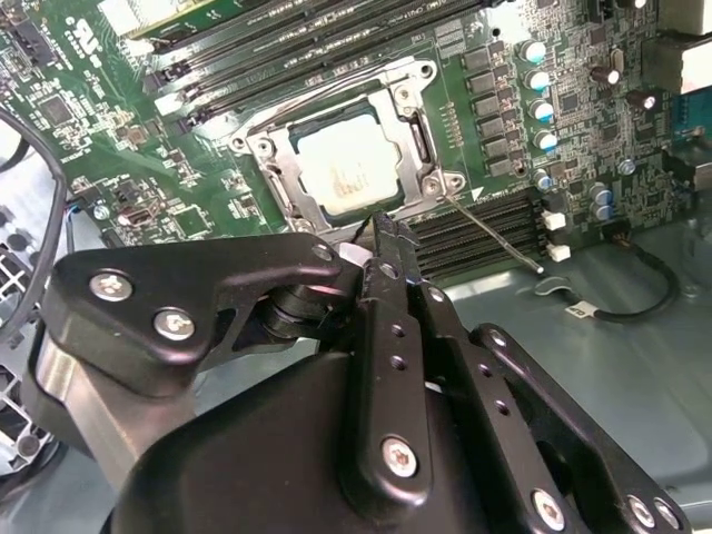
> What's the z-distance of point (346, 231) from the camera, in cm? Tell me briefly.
The z-distance from the camera to point (346, 231) is 23.5 cm.
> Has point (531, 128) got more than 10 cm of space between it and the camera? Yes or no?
yes
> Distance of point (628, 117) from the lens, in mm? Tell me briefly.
Point (628, 117) sits 204 mm from the camera.
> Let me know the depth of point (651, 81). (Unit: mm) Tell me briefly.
Point (651, 81) has a depth from the camera of 191 mm.
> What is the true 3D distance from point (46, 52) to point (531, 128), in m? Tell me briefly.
The vector from point (46, 52) to point (531, 128) has a length of 0.222 m.
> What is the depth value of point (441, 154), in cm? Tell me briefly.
From the viewpoint of this photo, point (441, 154) is 21.5 cm away.
